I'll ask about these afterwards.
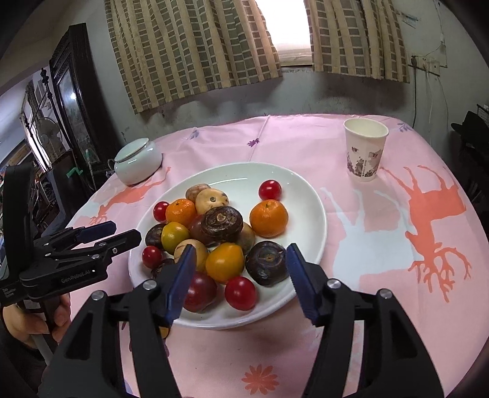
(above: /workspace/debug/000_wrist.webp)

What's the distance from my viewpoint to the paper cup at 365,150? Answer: 0.212 meters.
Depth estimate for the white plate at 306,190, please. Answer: 0.233 meters.
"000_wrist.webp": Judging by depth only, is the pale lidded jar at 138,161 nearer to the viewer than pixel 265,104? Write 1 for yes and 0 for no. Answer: 1
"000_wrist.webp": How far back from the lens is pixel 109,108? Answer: 1.076 meters.
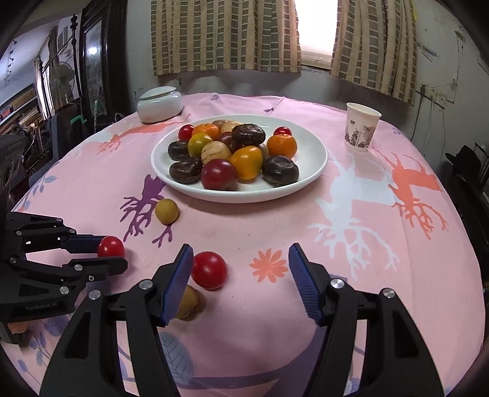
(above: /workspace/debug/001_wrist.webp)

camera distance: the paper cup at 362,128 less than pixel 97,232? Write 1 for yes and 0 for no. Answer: 0
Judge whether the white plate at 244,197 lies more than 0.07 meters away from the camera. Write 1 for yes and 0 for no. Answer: 1
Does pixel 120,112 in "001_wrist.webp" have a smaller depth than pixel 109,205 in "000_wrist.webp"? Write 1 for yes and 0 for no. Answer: 0
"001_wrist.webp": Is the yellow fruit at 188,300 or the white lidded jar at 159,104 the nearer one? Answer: The yellow fruit.
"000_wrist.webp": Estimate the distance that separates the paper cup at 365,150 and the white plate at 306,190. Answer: 0.106 meters.
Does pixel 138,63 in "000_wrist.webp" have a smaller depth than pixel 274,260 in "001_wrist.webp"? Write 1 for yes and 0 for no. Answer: 0
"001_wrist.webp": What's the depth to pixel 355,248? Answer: 0.158 meters.
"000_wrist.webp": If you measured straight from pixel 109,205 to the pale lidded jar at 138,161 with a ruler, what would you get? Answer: 0.133 meters.
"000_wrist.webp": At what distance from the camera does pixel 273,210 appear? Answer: 0.206 meters.
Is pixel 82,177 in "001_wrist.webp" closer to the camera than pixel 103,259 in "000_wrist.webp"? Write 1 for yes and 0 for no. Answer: 0
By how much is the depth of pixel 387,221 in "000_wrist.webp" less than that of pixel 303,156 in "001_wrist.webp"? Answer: 0.088 meters.
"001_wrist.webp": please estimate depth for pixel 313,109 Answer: 0.461 meters.
